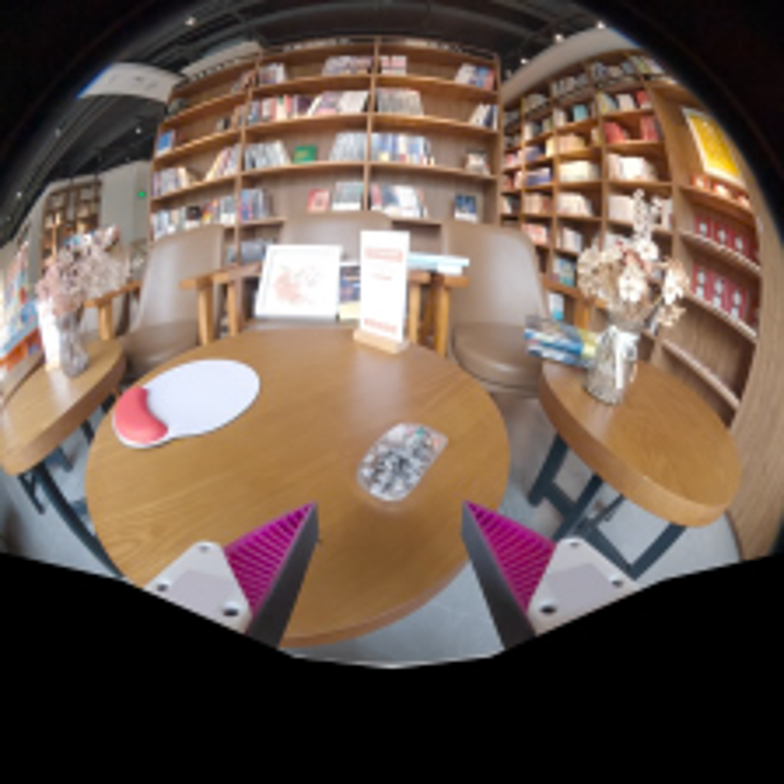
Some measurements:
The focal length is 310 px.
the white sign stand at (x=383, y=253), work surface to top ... 8.2 inches.
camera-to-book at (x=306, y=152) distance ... 63.6 inches.
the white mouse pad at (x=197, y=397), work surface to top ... 0.8 inches.
